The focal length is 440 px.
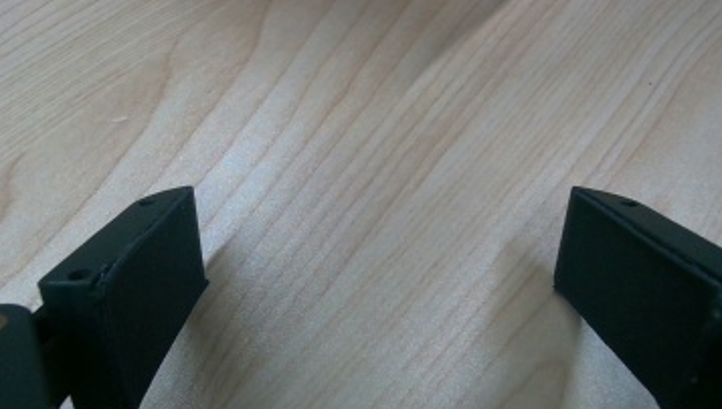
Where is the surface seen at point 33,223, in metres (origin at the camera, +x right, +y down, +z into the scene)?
(-0.081, 0.005, 0.105)

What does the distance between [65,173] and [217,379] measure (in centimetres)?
6.8

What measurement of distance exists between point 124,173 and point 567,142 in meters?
0.118

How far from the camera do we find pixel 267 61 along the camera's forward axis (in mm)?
129

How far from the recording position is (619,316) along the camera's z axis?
0.077 metres

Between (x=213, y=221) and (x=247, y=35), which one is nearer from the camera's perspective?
(x=213, y=221)

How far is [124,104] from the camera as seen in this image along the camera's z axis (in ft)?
0.397

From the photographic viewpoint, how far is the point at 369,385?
0.092 m

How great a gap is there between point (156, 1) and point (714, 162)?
0.555 ft

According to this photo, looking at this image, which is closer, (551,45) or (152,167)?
(152,167)

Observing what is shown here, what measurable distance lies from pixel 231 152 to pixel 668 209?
0.112 m

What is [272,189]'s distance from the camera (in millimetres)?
111

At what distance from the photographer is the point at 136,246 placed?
0.216 feet

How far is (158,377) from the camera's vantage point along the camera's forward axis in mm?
91

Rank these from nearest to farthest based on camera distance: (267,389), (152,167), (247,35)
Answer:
(267,389)
(152,167)
(247,35)

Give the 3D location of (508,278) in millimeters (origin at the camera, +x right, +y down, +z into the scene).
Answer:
(34, 17, 103)

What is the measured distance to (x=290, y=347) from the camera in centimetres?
9.5

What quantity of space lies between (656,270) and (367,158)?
0.068 metres

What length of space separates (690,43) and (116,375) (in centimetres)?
17.2

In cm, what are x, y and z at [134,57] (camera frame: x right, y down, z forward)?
(-6.8, -4.4, 12.8)

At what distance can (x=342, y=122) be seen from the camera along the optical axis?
4.74 inches

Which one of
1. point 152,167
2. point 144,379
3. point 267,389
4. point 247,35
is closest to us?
point 144,379

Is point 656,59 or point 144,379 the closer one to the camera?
point 144,379
